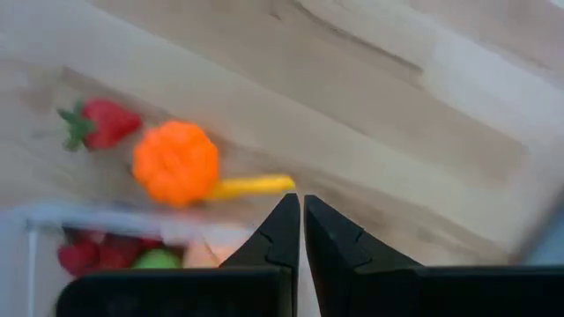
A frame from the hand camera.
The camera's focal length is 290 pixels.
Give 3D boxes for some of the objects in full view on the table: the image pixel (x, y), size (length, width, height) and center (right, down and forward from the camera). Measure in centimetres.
- red strawberry: [95, 123]; [4.9, 3.0, 2.9]; [-12.1, -2.2, 18.7] cm

